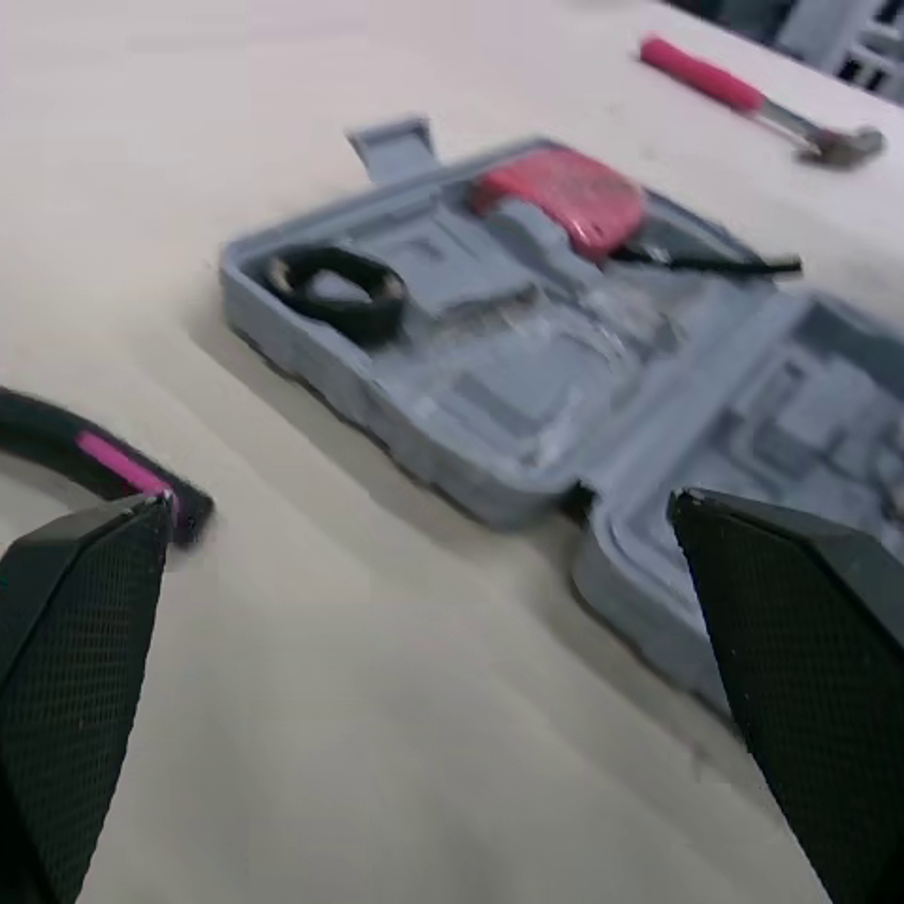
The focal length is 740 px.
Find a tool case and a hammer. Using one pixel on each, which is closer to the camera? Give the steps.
Tool case: pixel (547, 377), depth ≈ 22.8 cm
Hammer: pixel (831, 149), depth ≈ 47.2 cm
Depths: 22.8 < 47.2
Answer: tool case
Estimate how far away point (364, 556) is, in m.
0.175
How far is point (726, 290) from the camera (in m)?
0.283
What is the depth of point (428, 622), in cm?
16.6
